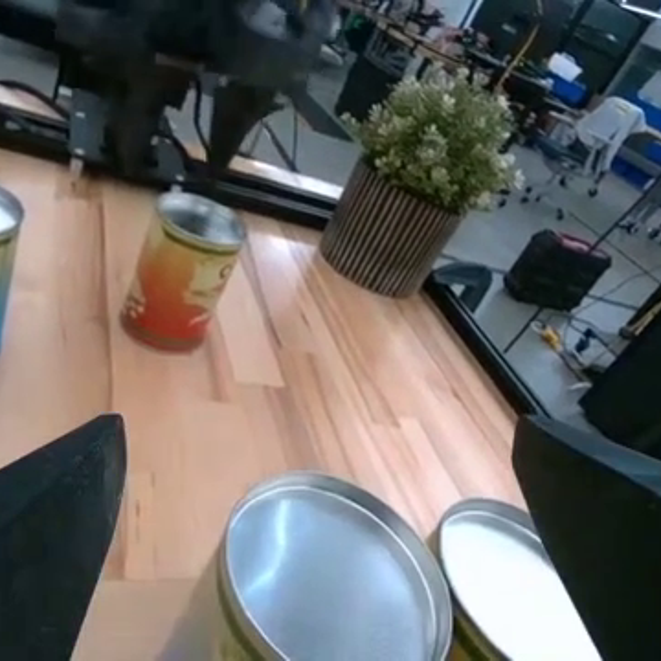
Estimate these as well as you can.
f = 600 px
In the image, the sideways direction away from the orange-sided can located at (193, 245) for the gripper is right.
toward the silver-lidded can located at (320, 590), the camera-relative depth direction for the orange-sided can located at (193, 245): closer
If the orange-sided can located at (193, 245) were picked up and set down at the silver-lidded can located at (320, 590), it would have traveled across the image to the right.
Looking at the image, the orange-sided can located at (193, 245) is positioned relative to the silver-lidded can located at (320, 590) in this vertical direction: up.
